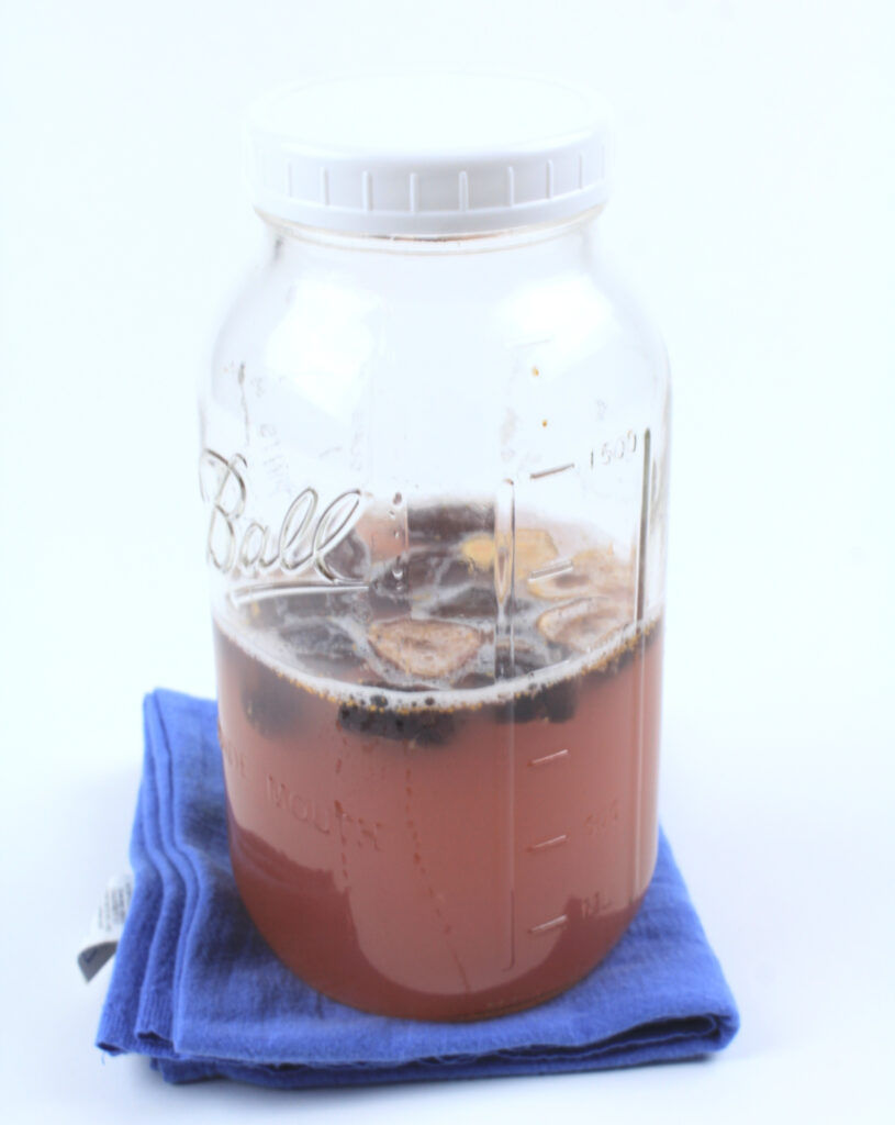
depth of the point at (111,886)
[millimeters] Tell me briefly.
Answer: Close to 706 mm.
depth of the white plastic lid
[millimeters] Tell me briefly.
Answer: Close to 561 mm.
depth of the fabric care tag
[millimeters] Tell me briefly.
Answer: Close to 688 mm.
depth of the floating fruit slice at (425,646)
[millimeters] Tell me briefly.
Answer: Close to 617 mm.
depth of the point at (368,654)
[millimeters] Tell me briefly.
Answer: Close to 618 mm.
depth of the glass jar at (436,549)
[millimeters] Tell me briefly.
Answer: Close to 642 mm.
